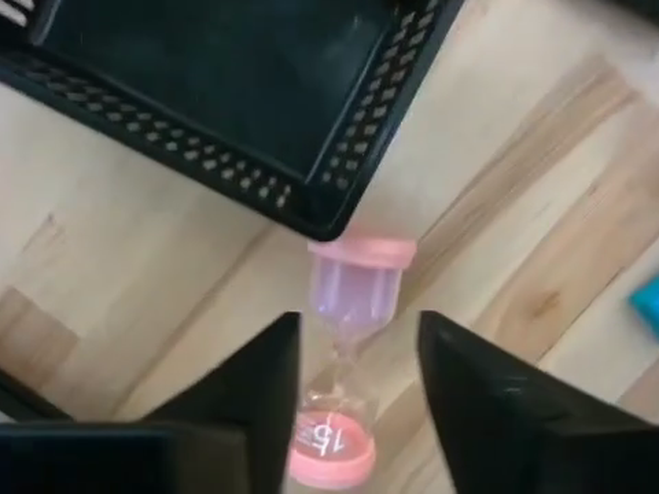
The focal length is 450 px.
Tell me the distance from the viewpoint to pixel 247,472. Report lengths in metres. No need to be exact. It's 0.06m away.
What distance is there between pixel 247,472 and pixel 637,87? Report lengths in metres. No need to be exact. Close to 0.23m.
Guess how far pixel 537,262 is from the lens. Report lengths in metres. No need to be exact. Approximately 0.21m.
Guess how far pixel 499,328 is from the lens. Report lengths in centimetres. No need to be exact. Somewhere near 21cm.
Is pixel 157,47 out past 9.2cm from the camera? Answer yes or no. Yes
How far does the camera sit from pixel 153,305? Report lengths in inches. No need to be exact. 8in.
